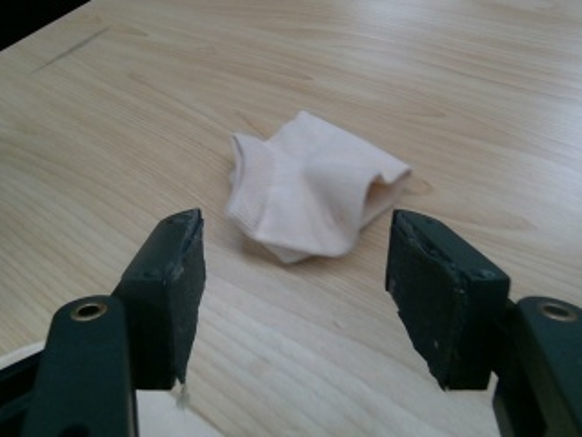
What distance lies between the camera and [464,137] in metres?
0.24

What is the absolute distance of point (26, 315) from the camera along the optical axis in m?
0.19

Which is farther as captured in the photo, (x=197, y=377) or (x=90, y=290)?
(x=90, y=290)

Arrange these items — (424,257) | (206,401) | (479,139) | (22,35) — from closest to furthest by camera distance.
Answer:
(424,257) < (206,401) < (479,139) < (22,35)

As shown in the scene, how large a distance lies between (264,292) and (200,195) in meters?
0.08

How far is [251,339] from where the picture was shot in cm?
17.7

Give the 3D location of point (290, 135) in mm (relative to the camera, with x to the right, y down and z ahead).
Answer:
(-1, -49, 237)

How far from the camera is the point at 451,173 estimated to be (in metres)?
0.23

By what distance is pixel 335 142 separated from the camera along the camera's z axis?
225 millimetres

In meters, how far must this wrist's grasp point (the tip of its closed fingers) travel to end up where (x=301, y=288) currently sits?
0.08

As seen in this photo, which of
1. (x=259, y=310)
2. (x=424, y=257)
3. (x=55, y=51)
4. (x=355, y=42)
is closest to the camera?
(x=424, y=257)

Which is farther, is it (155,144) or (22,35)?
(22,35)

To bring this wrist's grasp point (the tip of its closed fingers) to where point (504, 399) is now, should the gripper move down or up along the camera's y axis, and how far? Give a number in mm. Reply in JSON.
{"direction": "down", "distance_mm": 25}

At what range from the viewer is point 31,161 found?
26.5 cm

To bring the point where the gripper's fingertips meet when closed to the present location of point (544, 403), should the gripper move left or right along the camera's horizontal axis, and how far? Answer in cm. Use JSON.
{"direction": "right", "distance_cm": 3.4}

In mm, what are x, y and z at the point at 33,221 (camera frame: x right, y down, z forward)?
(-157, 2, 230)

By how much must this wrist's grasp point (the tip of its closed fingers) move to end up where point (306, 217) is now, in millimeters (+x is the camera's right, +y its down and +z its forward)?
(6, -7, 83)

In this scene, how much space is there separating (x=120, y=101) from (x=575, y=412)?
1.057 ft

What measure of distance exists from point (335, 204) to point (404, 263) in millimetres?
102

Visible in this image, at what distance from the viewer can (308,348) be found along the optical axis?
0.565 ft

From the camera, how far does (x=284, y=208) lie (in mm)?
197

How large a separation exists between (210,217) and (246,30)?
212 mm

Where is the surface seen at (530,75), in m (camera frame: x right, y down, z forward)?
(0.161, -0.097, 0.277)

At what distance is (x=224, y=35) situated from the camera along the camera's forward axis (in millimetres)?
349

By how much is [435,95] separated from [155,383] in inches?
10.23

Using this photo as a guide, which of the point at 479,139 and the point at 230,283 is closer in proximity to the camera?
the point at 230,283

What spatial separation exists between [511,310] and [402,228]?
0.03 meters
